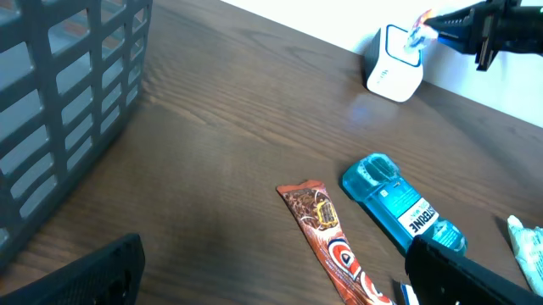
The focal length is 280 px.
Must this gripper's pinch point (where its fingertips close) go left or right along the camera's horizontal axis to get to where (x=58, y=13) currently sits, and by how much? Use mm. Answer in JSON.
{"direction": "left", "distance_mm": 86}

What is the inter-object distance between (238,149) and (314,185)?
0.089 metres

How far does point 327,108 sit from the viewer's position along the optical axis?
1.358 feet

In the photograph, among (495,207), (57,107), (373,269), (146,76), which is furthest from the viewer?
(495,207)

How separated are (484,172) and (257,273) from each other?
43.3cm

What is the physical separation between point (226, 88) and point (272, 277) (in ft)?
0.779

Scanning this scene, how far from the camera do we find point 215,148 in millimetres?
290

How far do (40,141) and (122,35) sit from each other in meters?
0.080

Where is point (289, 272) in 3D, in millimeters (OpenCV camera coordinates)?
(14, 101, 233)

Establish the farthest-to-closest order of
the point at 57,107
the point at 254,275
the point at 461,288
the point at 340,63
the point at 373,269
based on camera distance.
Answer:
1. the point at 340,63
2. the point at 373,269
3. the point at 254,275
4. the point at 57,107
5. the point at 461,288

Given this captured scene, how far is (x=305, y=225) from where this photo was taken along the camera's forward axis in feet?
0.834

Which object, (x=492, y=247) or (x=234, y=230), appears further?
(x=492, y=247)

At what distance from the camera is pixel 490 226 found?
0.366 metres

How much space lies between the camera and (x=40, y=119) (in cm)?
12.7

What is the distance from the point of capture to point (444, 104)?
0.577m

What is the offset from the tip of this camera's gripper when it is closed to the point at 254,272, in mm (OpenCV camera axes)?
(-15, 63, 128)

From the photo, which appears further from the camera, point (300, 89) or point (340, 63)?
point (340, 63)

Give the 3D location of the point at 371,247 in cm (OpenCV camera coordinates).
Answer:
(9.9, 9.6, 27.8)

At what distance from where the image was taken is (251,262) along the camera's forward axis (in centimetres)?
22.8

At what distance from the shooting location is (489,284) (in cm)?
6.2

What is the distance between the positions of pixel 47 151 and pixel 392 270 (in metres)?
0.292

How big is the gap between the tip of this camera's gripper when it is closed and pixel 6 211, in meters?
0.137

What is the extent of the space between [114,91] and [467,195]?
45.4 centimetres

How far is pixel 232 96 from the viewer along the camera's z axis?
1.166 feet

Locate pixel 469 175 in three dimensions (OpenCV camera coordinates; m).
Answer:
(0.308, 0.035, 0.429)

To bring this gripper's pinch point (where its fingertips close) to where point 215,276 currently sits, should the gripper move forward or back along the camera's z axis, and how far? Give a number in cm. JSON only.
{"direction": "forward", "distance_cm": 11.6}

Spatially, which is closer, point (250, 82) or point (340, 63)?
point (250, 82)
